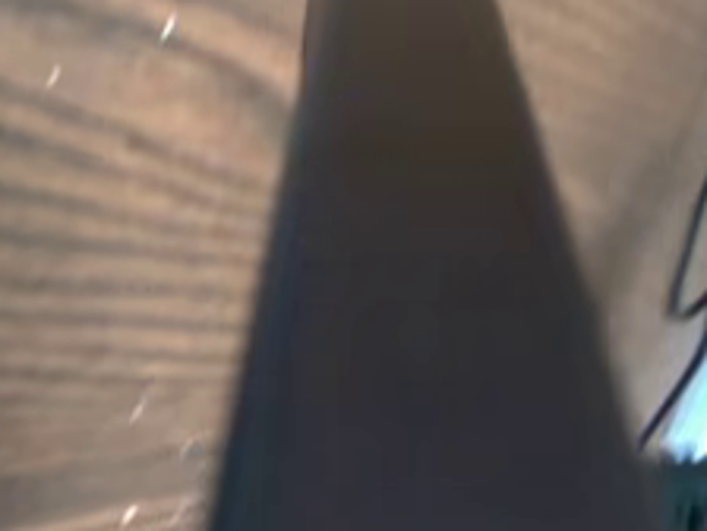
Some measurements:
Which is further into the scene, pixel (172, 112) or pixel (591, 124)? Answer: pixel (591, 124)
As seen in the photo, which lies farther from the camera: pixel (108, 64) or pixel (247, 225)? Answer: pixel (247, 225)
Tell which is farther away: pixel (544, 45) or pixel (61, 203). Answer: pixel (544, 45)
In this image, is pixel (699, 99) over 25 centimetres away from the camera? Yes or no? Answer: yes
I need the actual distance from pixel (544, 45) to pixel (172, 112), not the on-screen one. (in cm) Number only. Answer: 12.8
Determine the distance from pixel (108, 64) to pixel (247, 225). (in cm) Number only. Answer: 4.8
